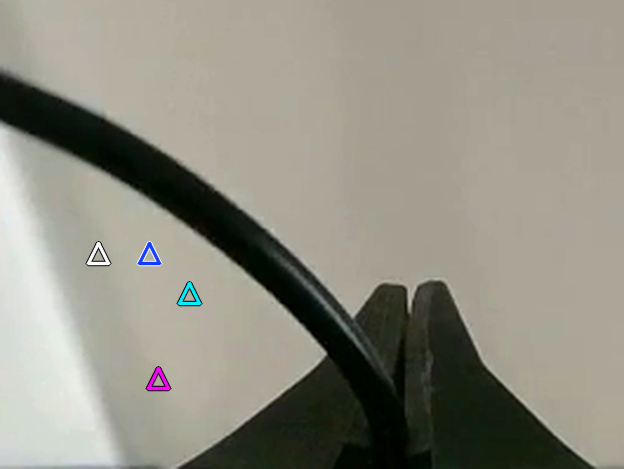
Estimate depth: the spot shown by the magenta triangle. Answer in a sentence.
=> The depth at the spot shown by the magenta triangle is 74.6 centimetres.
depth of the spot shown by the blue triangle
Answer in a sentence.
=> The spot shown by the blue triangle is at a depth of 68.0 centimetres.
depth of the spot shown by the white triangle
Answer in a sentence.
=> The estimated depth of the spot shown by the white triangle from the camera is 69.5 centimetres.
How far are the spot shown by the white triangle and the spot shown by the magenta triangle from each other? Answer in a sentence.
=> Measured in 3D, the distance from the spot shown by the white triangle to the spot shown by the magenta triangle is 11.5 centimetres.
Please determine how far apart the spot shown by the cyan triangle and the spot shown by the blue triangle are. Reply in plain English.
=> Straight-line distance, the spot shown by the cyan triangle to the spot shown by the blue triangle: 4.0 centimetres.
